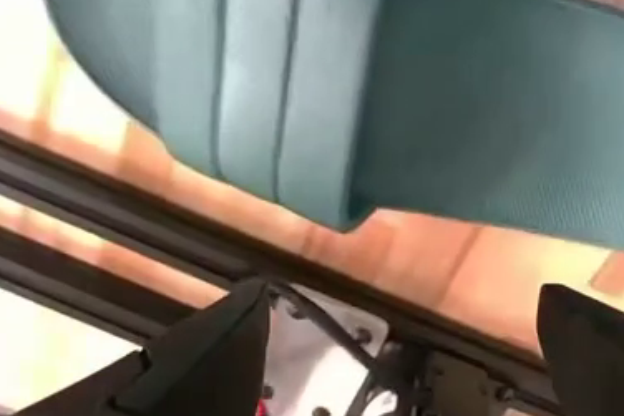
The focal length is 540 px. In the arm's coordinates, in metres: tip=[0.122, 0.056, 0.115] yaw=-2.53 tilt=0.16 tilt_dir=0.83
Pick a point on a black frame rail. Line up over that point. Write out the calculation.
Black frame rail: pixel (20, 158)
Going straight down, the gripper lands at: (425, 161)
Offset right in the image ≈ -0.186 m
Offset up in the image ≈ -0.010 m
Image right, in the arm's axes = (cos(yaw), sin(yaw)) = (cos(-2.53), sin(-2.53)) = (-0.819, -0.574)
Image up, in the arm's axes = (-sin(yaw), cos(yaw)) = (0.574, -0.819)
Move = offset right × image right + offset up × image up = -0.186 × (-0.819, -0.574) + (-0.010) × (0.574, -0.819) = (0.147, 0.115) m
New position = tip + move = (0.122, 0.056) + (0.147, 0.115) = (0.269, 0.171) m
Distance to move = √(0.147² + 0.115²) = 0.187 m
Lined up before the move (within 0.02 m)? 0.187 ≥ 0.02, so no
